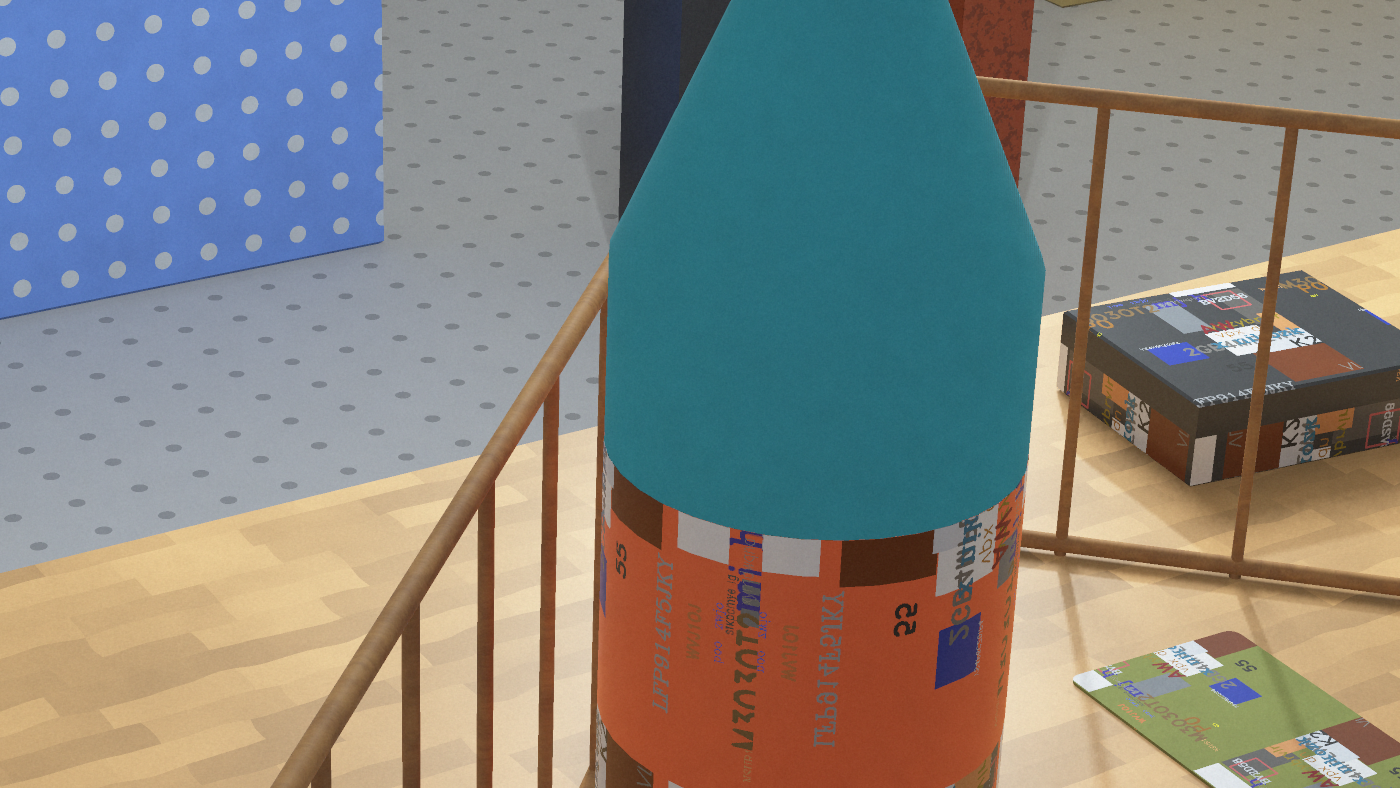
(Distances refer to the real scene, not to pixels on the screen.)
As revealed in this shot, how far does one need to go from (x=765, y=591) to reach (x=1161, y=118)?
316.0 centimetres

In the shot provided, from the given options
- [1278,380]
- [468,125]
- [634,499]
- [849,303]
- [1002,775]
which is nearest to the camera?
[849,303]

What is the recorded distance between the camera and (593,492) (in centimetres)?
84.5

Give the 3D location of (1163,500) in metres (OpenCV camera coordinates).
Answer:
(0.132, 0.030, 0.853)

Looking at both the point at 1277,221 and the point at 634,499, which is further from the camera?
the point at 1277,221

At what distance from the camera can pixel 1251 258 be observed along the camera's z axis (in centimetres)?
321.4

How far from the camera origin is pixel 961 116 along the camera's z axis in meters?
0.498

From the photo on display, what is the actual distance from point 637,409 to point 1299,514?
0.381 meters

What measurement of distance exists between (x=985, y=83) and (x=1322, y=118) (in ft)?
0.279

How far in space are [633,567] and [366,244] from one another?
8.702ft

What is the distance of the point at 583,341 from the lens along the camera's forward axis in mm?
2957

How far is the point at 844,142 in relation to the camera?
1.602 feet

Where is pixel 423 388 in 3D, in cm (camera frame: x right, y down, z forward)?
(-26.2, -0.5, 284.6)

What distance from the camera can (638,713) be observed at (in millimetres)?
536

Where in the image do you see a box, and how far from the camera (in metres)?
[1205,370], 0.871 metres

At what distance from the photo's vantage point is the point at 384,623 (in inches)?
19.93

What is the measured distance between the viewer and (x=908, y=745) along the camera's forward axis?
52.7 cm

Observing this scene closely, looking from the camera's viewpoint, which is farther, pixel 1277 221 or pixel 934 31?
pixel 1277 221
